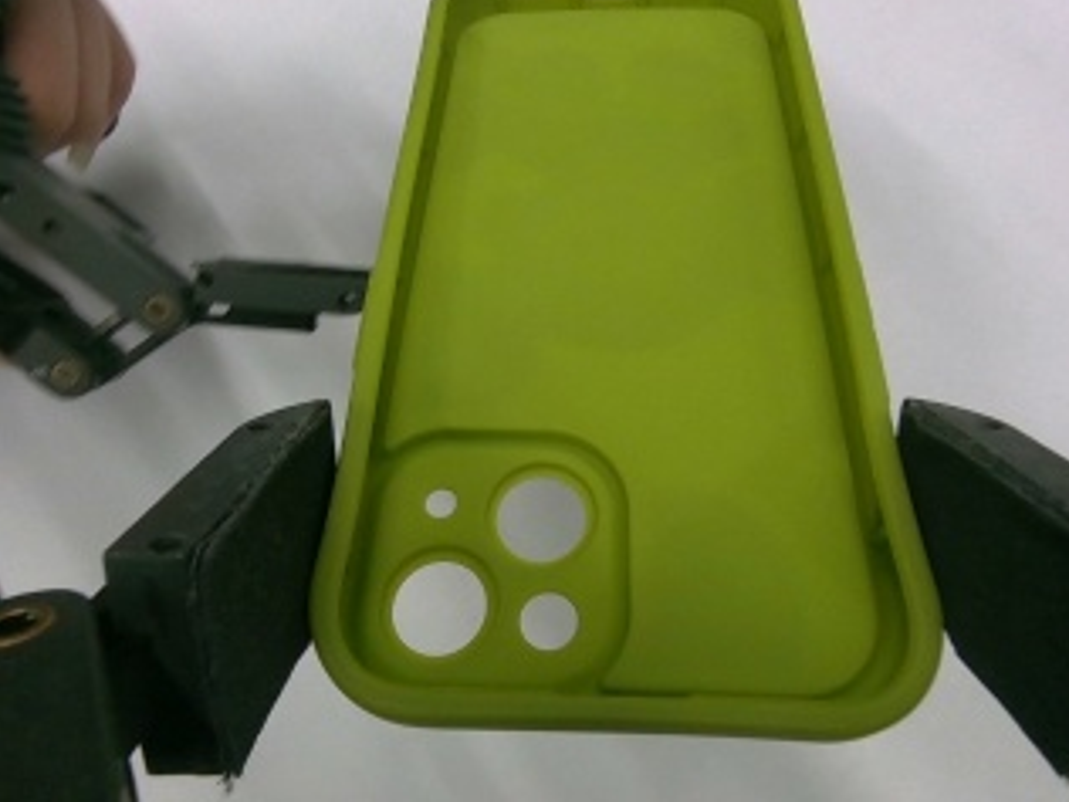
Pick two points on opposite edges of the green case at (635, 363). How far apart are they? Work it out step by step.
Physical span ≈ 6.8 cm
Endpoints: (356, 363), (877, 363)
Apparent span = 877 - 356 = 521 px
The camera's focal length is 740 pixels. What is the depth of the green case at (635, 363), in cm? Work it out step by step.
Depth = focal length × physical span / apparent span = 740 × 6.8 / 521 = 9.7 cm
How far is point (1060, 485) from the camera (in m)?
0.071
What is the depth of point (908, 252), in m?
0.215
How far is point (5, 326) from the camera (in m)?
0.144
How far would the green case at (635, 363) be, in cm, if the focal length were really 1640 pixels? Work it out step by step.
Depth = focal length × physical span / apparent span = 1640 × 6.8 / 521 = 21.4 cm
